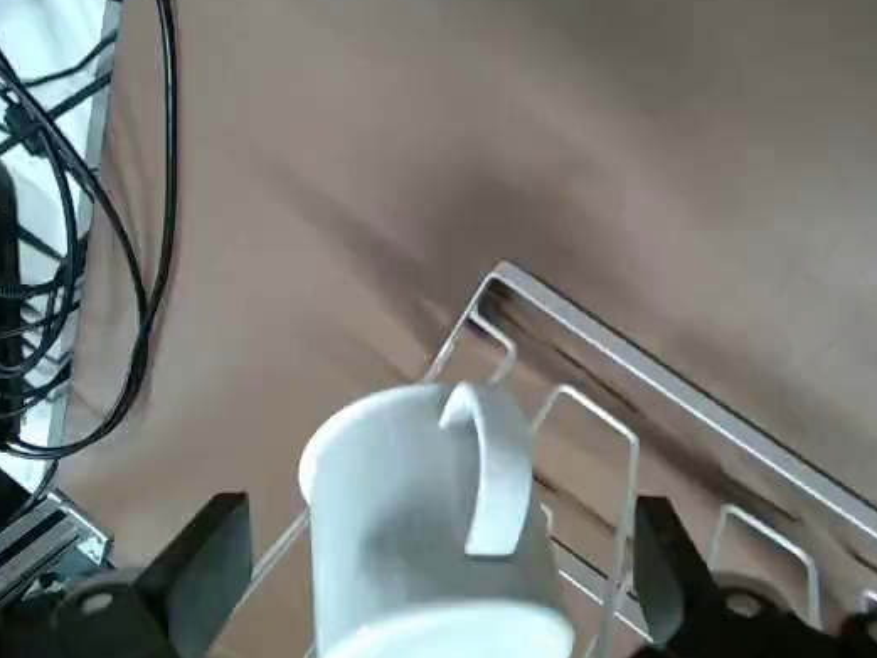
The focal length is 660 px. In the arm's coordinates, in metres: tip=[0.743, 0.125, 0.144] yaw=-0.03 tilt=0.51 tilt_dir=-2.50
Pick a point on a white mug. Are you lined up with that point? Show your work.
White mug: at (436, 547)
Where the gripper would land: (446, 504)
Gap right in the image ≈ 0.002 m
Gap up in the image ≈ -0.004 m
Image right, in the arm's axes = (cos(yaw), sin(yaw)) = (cos(-0.03), sin(-0.03)) = (1.000, -0.030)
Image up, in the arm's axes = (-sin(yaw), cos(yaw)) = (0.030, 1.000)
Move = gap right * image right + gap up * image up = 0.002 * (1.000, -0.030) + (-0.004) * (0.030, 1.000) = (0.002, -0.004) m
New position = tip + move = (0.743, 0.125) + (0.002, -0.004) = (0.745, 0.121) m
Distance to move = sqrt(0.002^2 + (-0.004)^2) = 0.004 m
Lined up (within 0.02 m)? 0.004 < 0.02, so yes
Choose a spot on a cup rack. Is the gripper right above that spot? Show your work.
Cup rack: at (733, 426)
Where the gripper would land: (446, 504)
Gap right in the image ≈ 0.060 m
Gap up in the image ≈ -0.052 m, after correcting for the viewing angle (in raw pixels, the point is above the landing spot)
Image right, in the arm's axes = (cos(yaw), sin(yaw)) = (cos(-0.03), sin(-0.03)) = (1.000, -0.030)
Image up, in the arm's axes = (-sin(yaw), cos(yaw)) = (0.030, 1.000)
Move = gap right * image right + gap up * image up = 0.060 * (1.000, -0.030) + (-0.052) * (0.030, 1.000) = (0.058, -0.054) m
New position = tip + move = (0.743, 0.125) + (0.058, -0.054) = (0.801, 0.071) m
Distance to move = sqrt(0.058^2 + (-0.054)^2) = 0.079 m
Lined up (within 0.02 m)? 0.079 >= 0.02, so no
